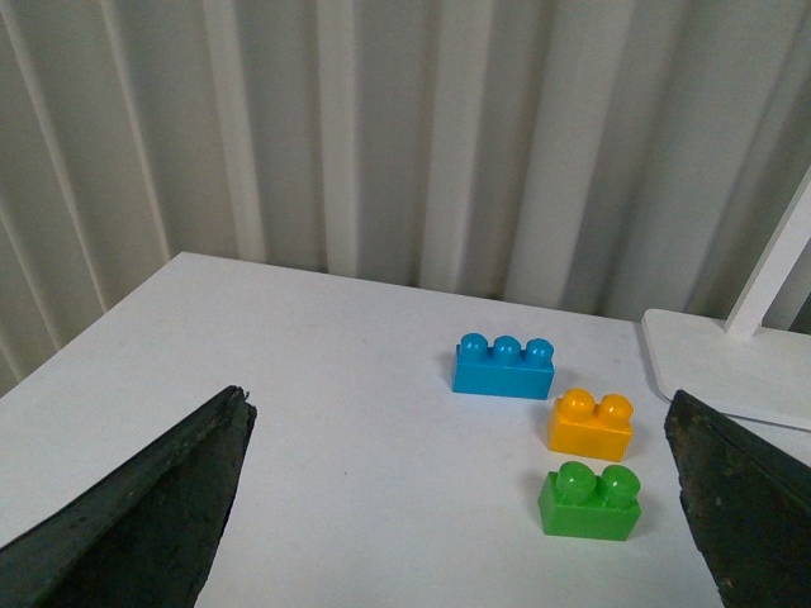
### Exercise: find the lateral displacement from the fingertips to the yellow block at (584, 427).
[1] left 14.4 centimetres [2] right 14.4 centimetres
2

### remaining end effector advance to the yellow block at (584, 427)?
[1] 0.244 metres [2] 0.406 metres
1

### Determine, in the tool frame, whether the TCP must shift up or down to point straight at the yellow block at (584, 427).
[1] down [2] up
1

